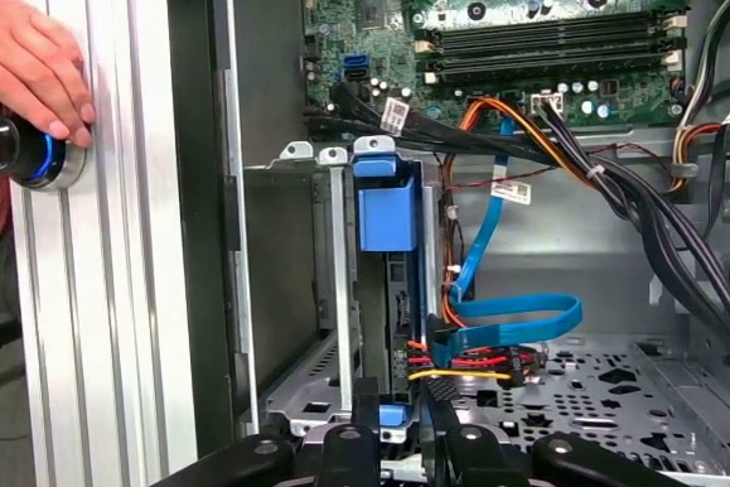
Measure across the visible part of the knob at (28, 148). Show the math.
True size ≈ 4.5 cm
Opposite edges: (13, 180), (38, 130)
Apparent size = sqrt((38 - 13)^2 + (180 - 130)^2) = 56 px
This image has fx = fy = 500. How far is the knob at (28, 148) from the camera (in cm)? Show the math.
Depth = focal length * true size / apparent size = 500 * 4.5 / 56 = 40.2 cm
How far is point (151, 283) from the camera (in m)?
0.423
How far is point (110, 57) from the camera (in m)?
0.417
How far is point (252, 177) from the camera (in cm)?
26.6
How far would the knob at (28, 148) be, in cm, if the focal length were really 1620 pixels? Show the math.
Depth = focal length * true size / apparent size = 1620 * 4.5 / 56 = 130.2 cm
